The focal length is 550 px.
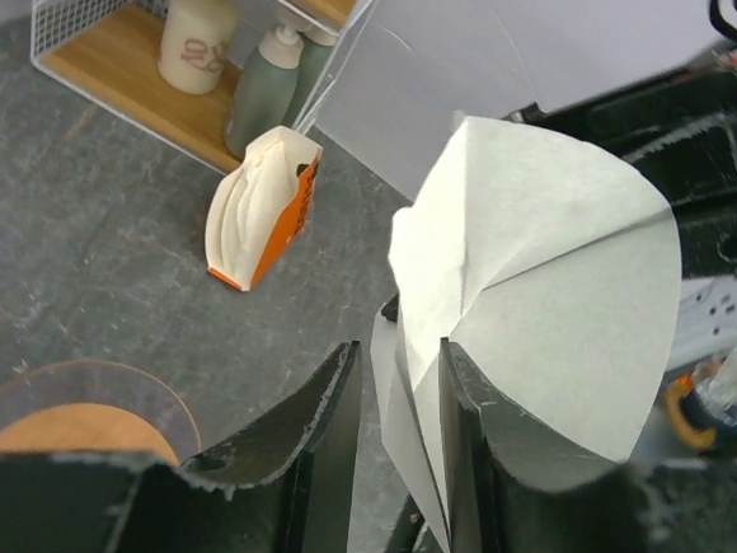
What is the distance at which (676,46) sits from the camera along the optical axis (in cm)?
62.2

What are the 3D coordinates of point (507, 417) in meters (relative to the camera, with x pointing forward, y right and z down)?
(0.090, 0.023, 0.024)

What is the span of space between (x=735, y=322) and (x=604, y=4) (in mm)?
404

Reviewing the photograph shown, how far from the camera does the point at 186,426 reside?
0.52 metres

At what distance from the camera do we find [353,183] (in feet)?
2.67

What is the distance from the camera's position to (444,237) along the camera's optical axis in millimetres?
158

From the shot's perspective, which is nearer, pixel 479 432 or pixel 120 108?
pixel 479 432

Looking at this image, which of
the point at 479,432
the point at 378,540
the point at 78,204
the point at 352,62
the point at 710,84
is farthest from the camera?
the point at 352,62

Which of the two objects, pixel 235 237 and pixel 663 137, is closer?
pixel 663 137

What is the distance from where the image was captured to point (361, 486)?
0.57 metres

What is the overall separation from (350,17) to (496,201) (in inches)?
18.58

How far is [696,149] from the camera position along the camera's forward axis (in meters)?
0.15

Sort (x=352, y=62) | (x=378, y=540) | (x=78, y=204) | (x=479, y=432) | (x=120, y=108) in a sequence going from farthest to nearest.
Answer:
(x=352, y=62) → (x=120, y=108) → (x=78, y=204) → (x=378, y=540) → (x=479, y=432)

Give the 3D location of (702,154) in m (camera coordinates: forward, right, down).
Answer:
(0.149, 0.095, -0.035)

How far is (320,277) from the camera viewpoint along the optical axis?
0.69 meters

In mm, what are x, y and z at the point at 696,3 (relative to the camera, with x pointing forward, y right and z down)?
(589, 368, -306)

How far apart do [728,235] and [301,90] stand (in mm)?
591

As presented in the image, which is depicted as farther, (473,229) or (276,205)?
(276,205)

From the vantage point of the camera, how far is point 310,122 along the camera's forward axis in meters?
0.82

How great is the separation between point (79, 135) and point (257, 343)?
31.8 centimetres

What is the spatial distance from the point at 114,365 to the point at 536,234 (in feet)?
1.55

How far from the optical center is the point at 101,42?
0.72m

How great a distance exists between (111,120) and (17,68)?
0.369 feet
